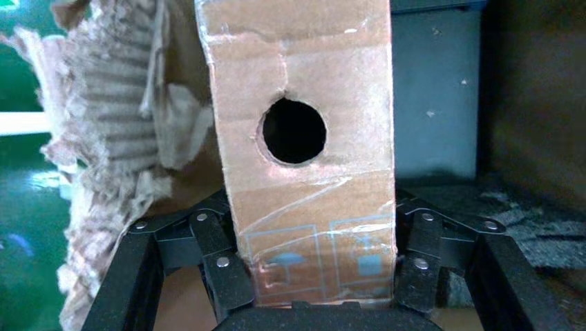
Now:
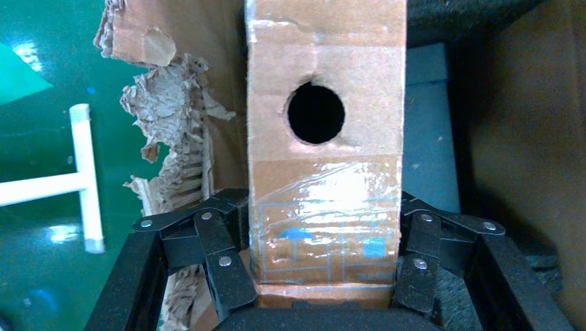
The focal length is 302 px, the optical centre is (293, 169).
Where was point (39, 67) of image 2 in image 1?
out of view
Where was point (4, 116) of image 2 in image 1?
out of view
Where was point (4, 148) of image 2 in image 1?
out of view
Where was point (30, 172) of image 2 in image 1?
out of view
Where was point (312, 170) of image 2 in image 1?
moved
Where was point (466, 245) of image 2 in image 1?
on the gripper
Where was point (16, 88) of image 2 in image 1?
out of view
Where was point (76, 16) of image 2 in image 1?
out of view
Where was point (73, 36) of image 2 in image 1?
out of view
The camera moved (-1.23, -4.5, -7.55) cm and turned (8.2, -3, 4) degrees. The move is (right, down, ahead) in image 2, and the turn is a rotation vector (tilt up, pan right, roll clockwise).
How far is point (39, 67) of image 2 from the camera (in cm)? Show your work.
In image 1: out of view, so can't triangulate
Depth ≈ 30.7 cm
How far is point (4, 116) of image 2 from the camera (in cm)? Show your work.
In image 1: out of view, so can't triangulate
Depth ≈ 32.3 cm
